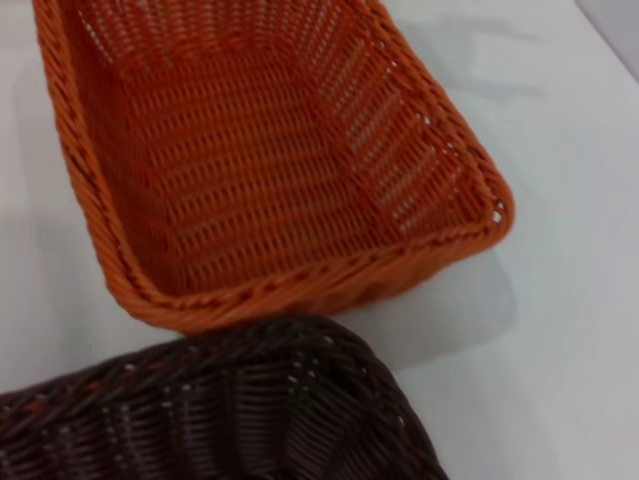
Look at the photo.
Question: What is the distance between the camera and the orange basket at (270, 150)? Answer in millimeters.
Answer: 406mm

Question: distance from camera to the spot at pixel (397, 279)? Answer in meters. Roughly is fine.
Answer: 0.29m

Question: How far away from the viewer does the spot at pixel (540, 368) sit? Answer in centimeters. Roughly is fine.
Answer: 36cm

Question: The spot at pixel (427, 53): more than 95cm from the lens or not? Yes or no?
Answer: No

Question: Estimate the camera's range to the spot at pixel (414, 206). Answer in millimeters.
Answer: 362mm

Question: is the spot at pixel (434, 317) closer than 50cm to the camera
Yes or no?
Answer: Yes

